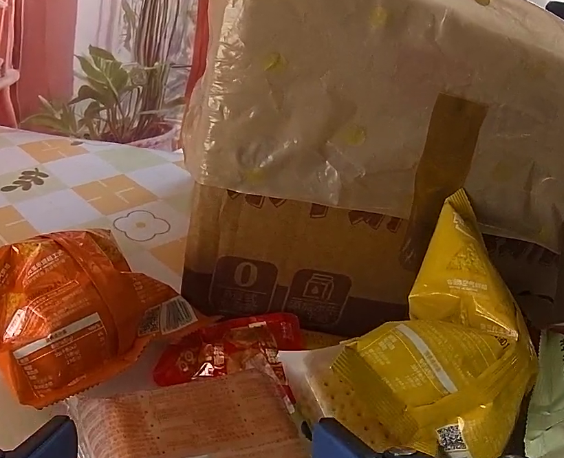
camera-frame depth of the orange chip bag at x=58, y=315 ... 22.1cm
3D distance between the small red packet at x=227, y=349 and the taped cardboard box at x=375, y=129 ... 14.1cm
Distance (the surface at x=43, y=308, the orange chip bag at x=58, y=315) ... 0.9cm
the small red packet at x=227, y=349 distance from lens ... 27.6cm
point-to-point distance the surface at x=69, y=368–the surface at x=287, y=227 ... 13.4cm
